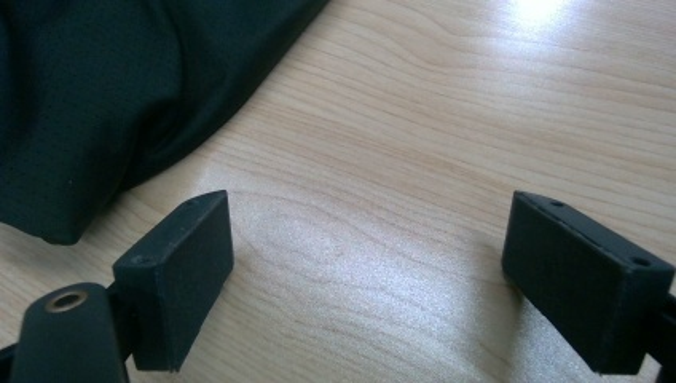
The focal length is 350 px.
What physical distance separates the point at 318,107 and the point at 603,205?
10.5 centimetres

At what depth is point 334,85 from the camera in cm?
14.2

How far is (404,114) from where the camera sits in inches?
5.27

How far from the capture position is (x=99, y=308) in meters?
0.055

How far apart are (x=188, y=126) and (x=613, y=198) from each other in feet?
0.471

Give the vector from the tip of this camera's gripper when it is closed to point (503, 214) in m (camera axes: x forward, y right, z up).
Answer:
(0.000, 0.045, -0.001)

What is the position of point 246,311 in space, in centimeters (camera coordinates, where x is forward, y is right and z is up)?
(9.8, -2.6, -3.4)

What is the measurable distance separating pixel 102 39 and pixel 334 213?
95 millimetres

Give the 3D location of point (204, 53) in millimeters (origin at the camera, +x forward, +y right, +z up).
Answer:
(125, -48, 50)

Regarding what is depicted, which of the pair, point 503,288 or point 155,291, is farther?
point 503,288

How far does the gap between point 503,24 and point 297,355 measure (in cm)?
16.7

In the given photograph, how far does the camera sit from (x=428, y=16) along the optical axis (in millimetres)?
166

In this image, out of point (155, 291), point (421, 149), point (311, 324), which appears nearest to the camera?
point (155, 291)

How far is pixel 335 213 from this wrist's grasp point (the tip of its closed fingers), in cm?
1.0

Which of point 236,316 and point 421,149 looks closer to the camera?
point 236,316

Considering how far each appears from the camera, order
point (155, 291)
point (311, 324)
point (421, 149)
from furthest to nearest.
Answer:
point (421, 149) > point (311, 324) > point (155, 291)

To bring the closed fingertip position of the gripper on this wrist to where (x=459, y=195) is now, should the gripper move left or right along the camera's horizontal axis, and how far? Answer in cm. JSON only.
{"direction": "right", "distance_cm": 3.2}

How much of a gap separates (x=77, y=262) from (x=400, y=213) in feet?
0.333

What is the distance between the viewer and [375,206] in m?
0.115

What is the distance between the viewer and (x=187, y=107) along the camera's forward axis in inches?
4.58

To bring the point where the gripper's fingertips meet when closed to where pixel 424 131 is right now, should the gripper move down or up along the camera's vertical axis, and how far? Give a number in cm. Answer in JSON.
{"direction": "up", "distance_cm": 2.9}

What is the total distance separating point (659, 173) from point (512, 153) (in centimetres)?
4.9

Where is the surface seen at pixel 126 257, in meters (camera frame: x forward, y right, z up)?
(0.062, -0.038, -0.012)

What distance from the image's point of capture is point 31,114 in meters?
0.098

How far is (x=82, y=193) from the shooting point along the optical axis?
94mm

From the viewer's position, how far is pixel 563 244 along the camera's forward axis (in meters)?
0.070

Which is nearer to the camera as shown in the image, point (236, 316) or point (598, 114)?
point (236, 316)
